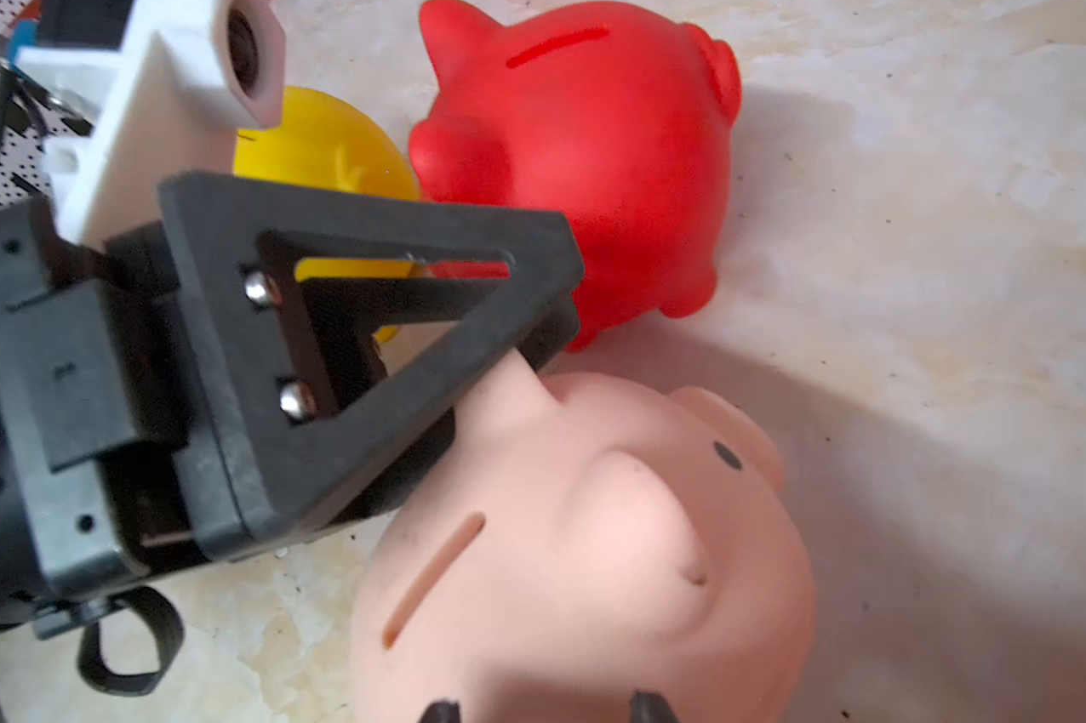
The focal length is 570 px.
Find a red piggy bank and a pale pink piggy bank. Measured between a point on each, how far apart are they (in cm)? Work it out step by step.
Red piggy bank: pixel (581, 150), depth ≈ 17.4 cm
Pale pink piggy bank: pixel (581, 627), depth ≈ 10.6 cm
Gap in the image plane ≈ 11.3 cm
Depth gap = 17.4 − 10.6 = 6.8 cm
Total distance = √(gap in the image plane² + depth gap²) = √(11.3² + 6.8²) = 13.2 cm
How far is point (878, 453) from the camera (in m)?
0.193
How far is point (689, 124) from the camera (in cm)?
17.8
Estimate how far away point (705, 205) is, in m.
0.189
